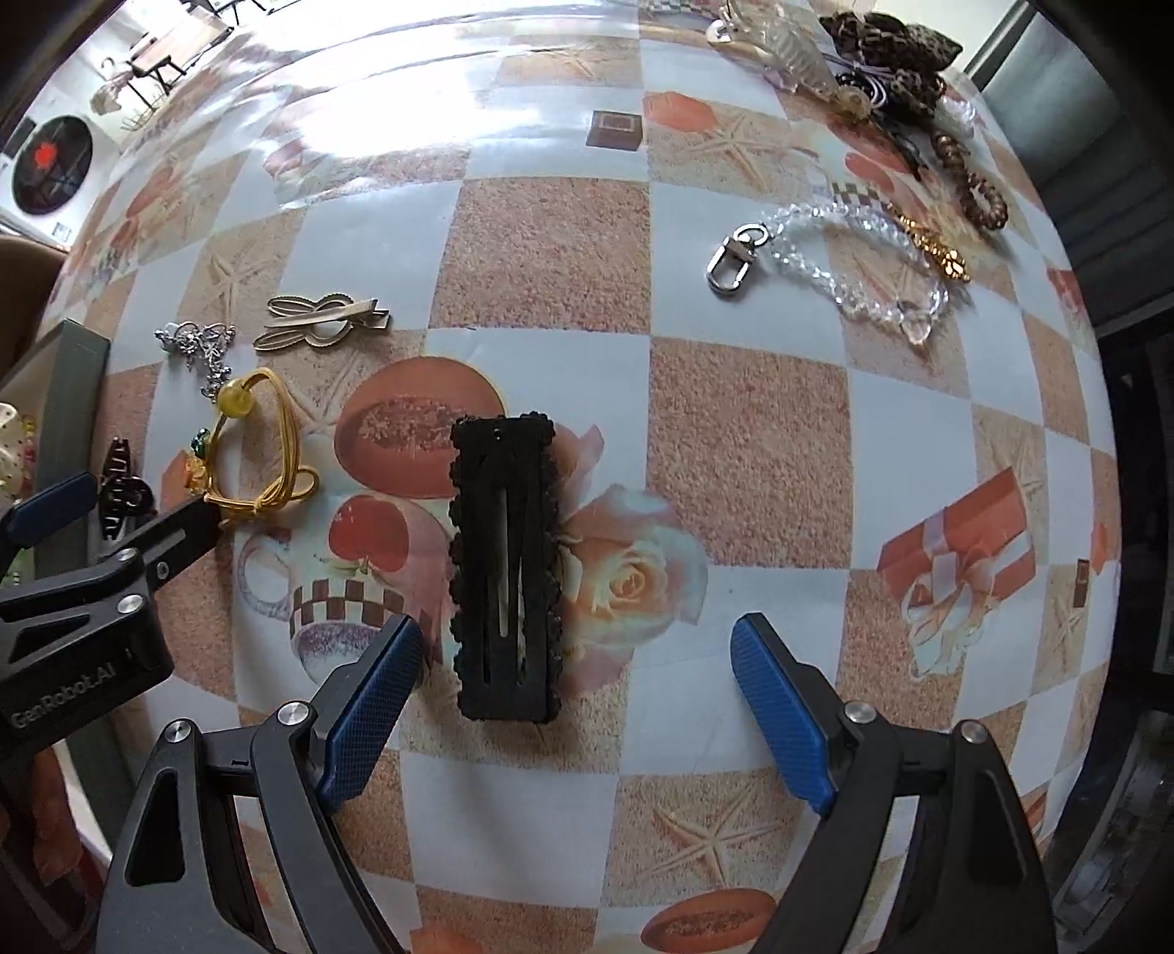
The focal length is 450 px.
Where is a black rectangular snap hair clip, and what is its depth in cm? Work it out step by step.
Position in the image: (507, 568)
Opposite edges: (454, 569), (559, 567)
Size in pixels = √((559 − 454)² + (569 − 567)²) = 105 px
Real size ≈ 2.7 cm
Distance = focal length × real size ÷ size in pixels = 450 × 2.7 ÷ 105 = 11.6 cm
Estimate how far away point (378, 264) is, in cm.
12.6
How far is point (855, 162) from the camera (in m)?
0.129
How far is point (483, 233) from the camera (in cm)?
12.6
